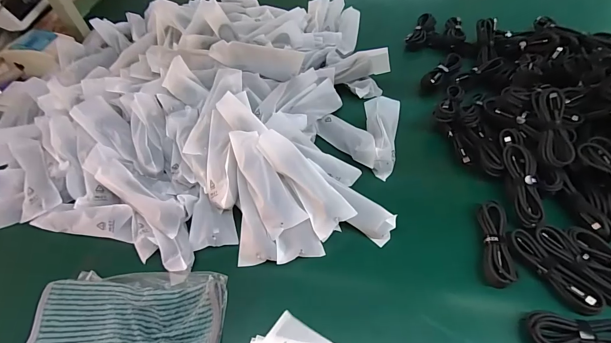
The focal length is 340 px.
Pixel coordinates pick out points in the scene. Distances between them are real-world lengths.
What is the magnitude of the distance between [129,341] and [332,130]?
0.40 m

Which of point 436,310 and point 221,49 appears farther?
point 221,49

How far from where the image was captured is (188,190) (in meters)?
0.50

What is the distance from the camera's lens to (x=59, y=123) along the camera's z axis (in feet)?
1.74

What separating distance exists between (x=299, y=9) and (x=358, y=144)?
13.72 inches

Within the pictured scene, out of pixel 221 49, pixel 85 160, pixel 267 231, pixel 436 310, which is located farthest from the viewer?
pixel 221 49

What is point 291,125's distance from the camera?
0.50m

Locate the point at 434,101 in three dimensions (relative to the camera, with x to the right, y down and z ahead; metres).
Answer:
(0.235, -0.127, 0.613)

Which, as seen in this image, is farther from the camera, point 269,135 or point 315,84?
point 315,84

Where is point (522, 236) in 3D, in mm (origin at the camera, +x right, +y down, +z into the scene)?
(271, 81, 418)

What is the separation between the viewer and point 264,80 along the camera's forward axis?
55.7 centimetres

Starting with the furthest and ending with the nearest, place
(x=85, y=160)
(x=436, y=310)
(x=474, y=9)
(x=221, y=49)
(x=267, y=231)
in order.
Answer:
(x=474, y=9), (x=221, y=49), (x=85, y=160), (x=267, y=231), (x=436, y=310)

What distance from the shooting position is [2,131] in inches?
20.73

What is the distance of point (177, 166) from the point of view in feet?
1.64

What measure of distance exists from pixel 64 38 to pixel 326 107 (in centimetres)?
56.7

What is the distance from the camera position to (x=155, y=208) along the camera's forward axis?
17.67 inches

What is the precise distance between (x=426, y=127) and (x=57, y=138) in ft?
2.00

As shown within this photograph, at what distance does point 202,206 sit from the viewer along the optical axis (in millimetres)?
474

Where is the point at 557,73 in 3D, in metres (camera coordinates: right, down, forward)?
(0.405, -0.158, 0.540)

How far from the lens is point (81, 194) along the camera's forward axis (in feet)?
1.67

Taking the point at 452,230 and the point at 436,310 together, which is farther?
the point at 452,230

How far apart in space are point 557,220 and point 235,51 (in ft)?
1.76

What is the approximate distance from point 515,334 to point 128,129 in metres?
0.59
